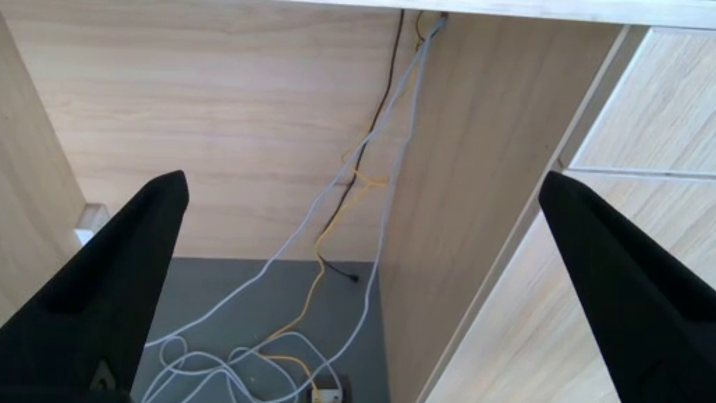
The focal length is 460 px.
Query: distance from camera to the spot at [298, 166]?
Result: 1.104 m from the camera.
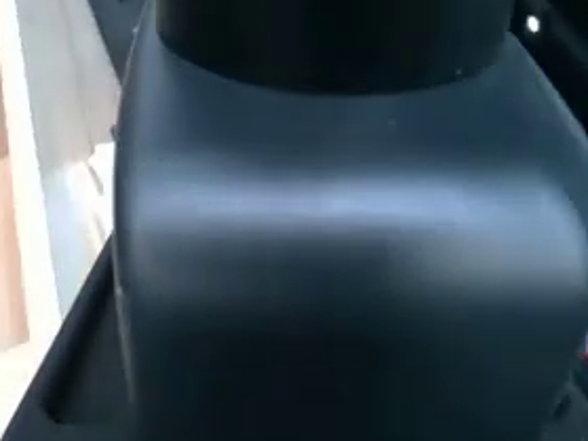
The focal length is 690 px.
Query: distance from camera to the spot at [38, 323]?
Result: 0.370 m from the camera.
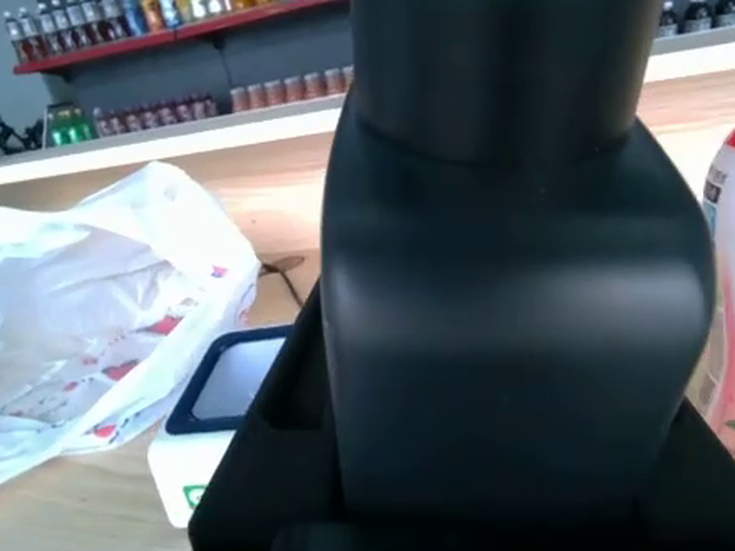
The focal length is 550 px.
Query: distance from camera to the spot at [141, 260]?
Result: 0.676 m from the camera.
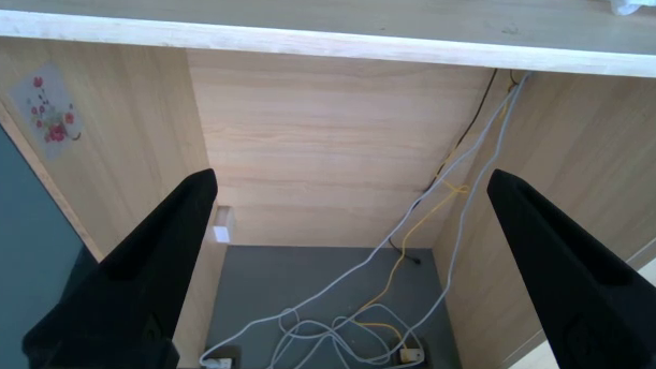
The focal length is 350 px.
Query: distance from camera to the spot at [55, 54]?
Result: 0.385 m from the camera.
